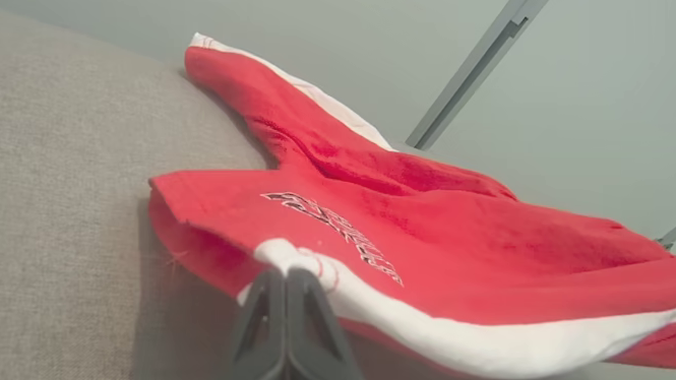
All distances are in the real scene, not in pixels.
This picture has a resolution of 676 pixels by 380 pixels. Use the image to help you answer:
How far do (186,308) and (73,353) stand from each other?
1.88 inches

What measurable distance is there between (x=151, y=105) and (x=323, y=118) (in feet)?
0.40

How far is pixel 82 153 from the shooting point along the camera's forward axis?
0.761ft

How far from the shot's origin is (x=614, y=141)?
3.585 feet

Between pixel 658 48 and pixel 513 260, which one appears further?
pixel 658 48

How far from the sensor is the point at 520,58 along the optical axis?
0.86 meters

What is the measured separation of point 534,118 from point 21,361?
0.96 metres

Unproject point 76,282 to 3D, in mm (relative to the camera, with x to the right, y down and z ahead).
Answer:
(-98, 35, 179)

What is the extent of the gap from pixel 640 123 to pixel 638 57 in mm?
180

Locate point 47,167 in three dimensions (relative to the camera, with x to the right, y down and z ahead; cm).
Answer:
(-13.0, -1.0, 21.3)

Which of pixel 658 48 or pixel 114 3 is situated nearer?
pixel 114 3

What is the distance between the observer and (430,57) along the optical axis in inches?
31.29

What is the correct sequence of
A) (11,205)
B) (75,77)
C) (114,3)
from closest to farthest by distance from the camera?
(11,205) < (75,77) < (114,3)

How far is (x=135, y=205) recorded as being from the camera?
225mm

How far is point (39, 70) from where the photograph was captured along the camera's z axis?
271mm

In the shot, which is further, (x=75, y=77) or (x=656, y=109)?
(x=656, y=109)

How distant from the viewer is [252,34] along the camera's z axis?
0.67 meters

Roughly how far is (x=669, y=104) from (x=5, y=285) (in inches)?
47.53

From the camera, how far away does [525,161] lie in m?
1.05

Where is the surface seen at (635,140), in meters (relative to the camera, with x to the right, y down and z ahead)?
(0.627, -0.103, 1.115)

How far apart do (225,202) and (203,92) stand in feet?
0.58

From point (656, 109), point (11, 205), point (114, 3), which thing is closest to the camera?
point (11, 205)

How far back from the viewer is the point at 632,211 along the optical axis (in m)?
1.31
